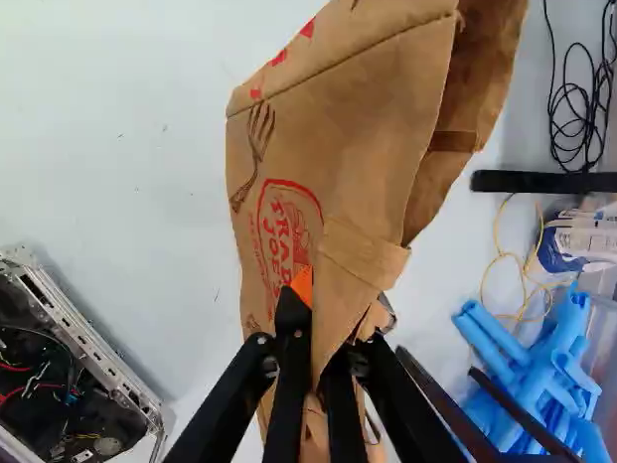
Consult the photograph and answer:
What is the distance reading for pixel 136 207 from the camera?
570 millimetres

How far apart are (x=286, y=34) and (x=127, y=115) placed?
0.40 m

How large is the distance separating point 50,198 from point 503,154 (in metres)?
1.23

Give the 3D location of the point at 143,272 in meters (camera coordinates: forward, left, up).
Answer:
(0.597, 0.408, -0.103)

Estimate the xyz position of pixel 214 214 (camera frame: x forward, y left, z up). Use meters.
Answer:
(0.609, 0.237, 0.042)

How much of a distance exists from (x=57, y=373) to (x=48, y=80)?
60.5 centimetres

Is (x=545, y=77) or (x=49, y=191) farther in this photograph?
(x=545, y=77)

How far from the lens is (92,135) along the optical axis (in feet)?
1.74

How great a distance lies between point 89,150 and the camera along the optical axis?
0.53m

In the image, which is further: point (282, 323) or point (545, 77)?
point (545, 77)

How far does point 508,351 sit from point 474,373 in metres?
0.18

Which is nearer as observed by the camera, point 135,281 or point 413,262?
point 135,281

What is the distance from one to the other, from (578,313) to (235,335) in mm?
1153

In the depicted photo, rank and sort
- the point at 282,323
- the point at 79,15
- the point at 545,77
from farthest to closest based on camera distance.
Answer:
the point at 545,77
the point at 79,15
the point at 282,323

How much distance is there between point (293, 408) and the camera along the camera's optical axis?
0.09 metres

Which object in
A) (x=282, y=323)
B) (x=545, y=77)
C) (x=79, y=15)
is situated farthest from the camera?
(x=545, y=77)

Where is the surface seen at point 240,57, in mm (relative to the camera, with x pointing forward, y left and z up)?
(563, 154, 396)

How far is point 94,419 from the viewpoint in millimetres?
499

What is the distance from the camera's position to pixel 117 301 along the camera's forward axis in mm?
594

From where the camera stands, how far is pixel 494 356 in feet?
2.70

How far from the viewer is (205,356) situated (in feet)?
2.19

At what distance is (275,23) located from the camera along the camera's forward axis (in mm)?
565

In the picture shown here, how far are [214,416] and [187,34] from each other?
2.316ft
